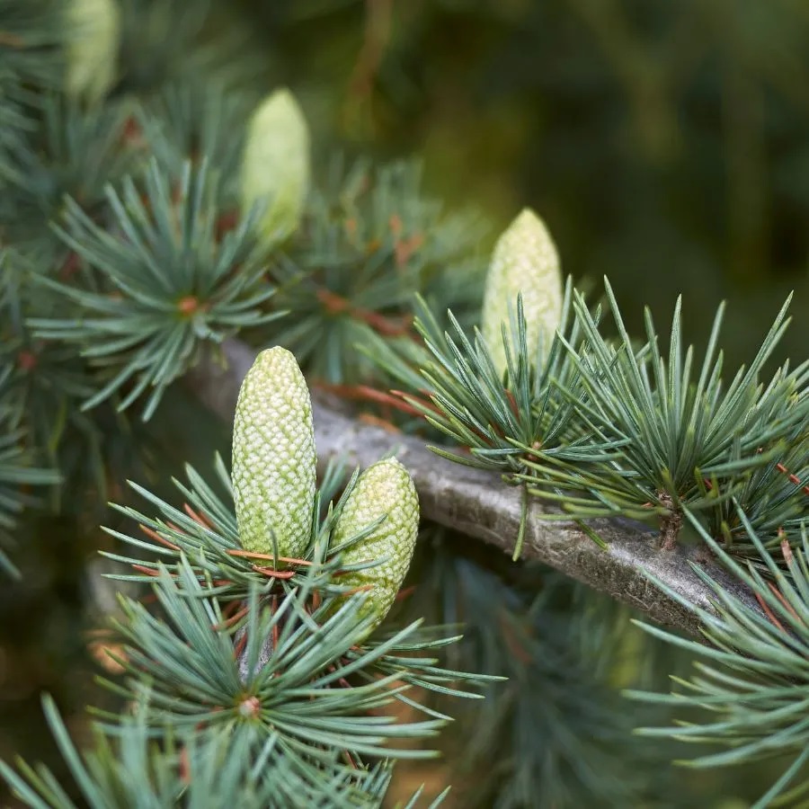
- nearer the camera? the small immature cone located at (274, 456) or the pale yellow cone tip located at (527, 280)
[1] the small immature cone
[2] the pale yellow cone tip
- [1]
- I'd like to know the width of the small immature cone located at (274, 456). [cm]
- 1.6 cm
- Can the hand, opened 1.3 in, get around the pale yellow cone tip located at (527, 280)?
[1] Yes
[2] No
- [1]
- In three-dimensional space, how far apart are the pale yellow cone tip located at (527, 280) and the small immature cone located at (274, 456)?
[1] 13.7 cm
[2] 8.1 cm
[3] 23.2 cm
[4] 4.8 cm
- [2]
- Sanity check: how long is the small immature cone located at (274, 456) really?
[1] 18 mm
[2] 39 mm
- [2]
